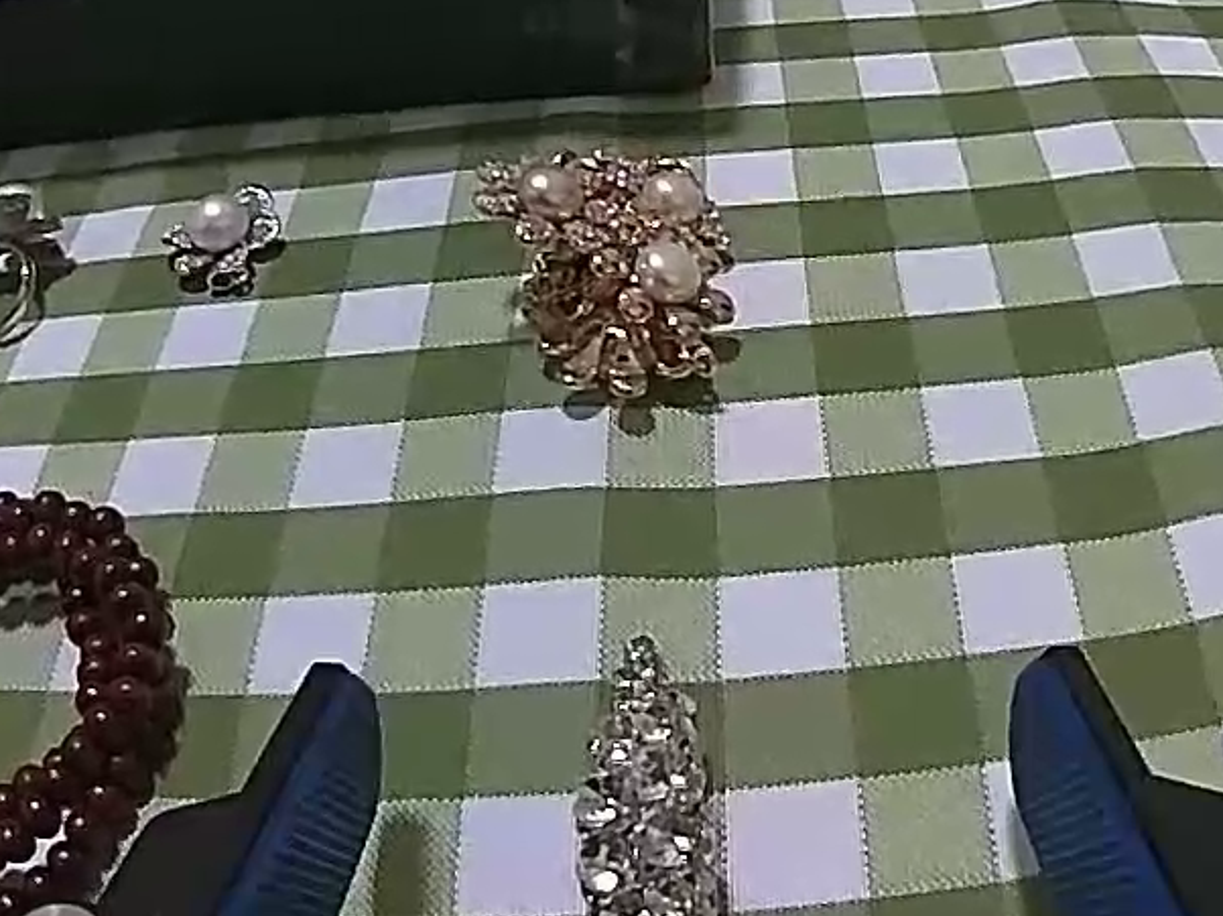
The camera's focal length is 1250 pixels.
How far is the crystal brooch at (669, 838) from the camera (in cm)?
12.8
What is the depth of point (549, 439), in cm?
16.7
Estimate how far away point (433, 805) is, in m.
0.130
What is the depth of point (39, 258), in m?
0.203
